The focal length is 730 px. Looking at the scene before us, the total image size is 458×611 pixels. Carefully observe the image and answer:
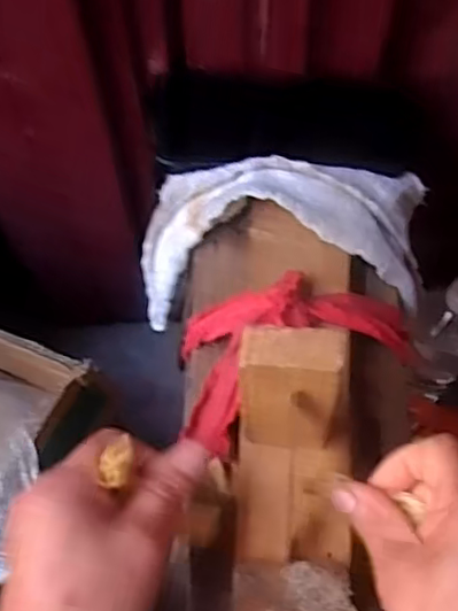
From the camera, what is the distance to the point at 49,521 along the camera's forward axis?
29.0 cm

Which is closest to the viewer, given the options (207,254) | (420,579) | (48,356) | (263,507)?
(420,579)

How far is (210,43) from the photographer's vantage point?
0.498m

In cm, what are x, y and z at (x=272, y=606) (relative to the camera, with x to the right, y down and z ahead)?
(2.1, 14.4, 33.3)

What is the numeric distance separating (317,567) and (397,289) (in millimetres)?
184

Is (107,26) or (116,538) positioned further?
(107,26)

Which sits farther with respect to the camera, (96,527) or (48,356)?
(48,356)

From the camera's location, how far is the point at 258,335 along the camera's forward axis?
30.7 cm

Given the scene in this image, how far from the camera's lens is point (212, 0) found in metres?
0.470

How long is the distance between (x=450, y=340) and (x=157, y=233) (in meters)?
0.365

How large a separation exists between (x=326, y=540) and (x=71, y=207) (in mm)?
383

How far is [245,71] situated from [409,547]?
34.4 cm

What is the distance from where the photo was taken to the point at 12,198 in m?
0.619

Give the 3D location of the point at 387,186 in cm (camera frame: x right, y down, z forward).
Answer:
(9.9, -7.3, 46.1)

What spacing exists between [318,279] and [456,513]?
0.589 ft

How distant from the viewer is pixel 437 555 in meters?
0.282

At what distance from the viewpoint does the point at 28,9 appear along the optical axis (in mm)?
461

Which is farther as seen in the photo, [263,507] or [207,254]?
[207,254]

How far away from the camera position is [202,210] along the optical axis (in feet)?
1.464

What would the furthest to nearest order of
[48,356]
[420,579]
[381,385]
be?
[48,356]
[381,385]
[420,579]

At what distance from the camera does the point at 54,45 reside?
1.592 ft

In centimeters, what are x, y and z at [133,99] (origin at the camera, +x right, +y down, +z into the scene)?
(-6.5, -14.0, 53.3)

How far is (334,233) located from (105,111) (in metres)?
0.202
